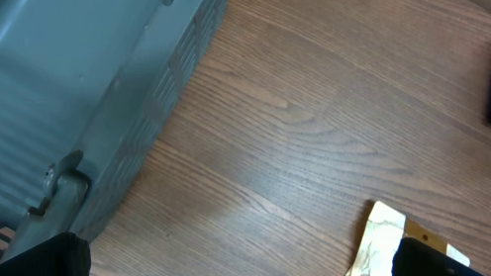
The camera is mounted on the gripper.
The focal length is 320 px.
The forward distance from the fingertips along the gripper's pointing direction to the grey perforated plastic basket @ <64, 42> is 34.2 centimeters.
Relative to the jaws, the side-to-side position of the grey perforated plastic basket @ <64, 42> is 21.9 centimeters to the left.
